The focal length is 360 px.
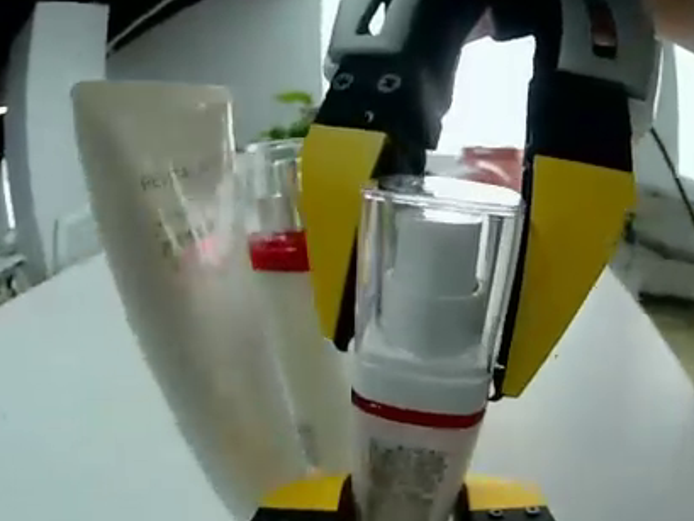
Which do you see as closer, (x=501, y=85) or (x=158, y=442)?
(x=158, y=442)

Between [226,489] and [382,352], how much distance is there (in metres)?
0.089

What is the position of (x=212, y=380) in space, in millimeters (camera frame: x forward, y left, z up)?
(93, 39, -33)

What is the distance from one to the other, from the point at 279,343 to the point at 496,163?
140.9cm

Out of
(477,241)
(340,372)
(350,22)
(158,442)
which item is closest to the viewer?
(477,241)

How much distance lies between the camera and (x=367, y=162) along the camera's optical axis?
7.7 centimetres

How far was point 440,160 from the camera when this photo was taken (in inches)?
87.19

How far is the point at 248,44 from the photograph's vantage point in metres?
2.404

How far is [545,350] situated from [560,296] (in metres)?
0.011

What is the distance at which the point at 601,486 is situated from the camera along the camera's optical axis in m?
0.128

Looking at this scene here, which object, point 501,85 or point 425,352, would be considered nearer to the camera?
point 425,352

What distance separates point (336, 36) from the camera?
0.089 m

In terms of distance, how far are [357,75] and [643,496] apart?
232 millimetres

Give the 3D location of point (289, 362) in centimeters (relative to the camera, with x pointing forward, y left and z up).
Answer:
(13.6, 2.3, -3.9)

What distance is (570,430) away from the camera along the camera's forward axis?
174 mm

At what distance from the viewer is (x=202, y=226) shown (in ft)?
0.313

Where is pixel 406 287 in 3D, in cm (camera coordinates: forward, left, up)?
(6.2, -1.0, -0.5)

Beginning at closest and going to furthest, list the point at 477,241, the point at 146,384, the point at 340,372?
the point at 477,241 < the point at 340,372 < the point at 146,384

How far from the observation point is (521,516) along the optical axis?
0.207ft

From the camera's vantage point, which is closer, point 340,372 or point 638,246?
point 340,372

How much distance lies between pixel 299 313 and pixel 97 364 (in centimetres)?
31.1

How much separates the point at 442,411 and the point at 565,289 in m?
0.033

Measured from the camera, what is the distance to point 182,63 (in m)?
2.610
